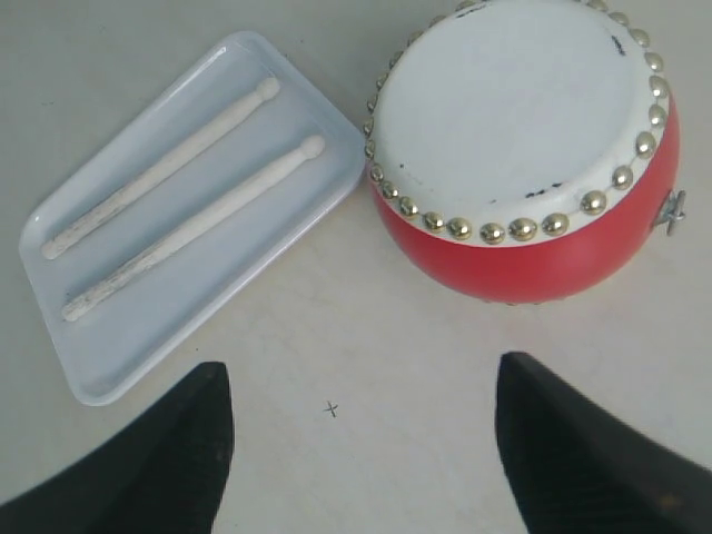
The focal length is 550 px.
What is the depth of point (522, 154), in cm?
20.8
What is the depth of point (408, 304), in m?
0.32
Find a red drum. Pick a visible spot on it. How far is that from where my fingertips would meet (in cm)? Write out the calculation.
Where the fingertips would meet: pixel (361, 398), depth ≈ 12.0 cm
Red drum: pixel (523, 150), depth ≈ 20.9 cm
Forward = object depth - fingertip depth = 20.9 - 12.0 = 8.9 cm
Right of the fingertips ≈ 6.3 cm
Down from the fingertips ≈ -6.9 cm
Distance = √(forward² + right² + down²) = √(8.9² + 6.3² + (-6.9)²) = 12.9 cm
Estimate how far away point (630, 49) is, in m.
0.21
